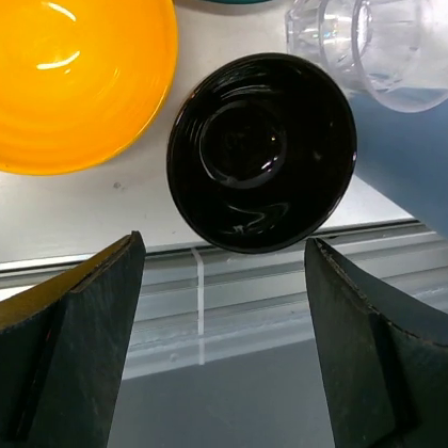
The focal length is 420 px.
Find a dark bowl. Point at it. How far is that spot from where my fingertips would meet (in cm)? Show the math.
Where the fingertips would meet: pixel (223, 244), depth ≈ 14.9 cm
Dark bowl: pixel (264, 143), depth ≈ 27.2 cm
Ahead = object depth − fingertip depth = 27.2 − 14.9 = 12.3 cm
Right of the fingertips ≈ 2.2 cm
Down from the fingertips ≈ -5.1 cm
Total distance = √(ahead² + right² + down²) = √(12.3² + 2.2² + (-5.1)²) = 13.5 cm
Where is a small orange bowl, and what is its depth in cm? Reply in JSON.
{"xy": [38, 40], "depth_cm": 21.0}
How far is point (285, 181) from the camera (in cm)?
27.4
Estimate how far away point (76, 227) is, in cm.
26.2
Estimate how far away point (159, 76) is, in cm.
20.9
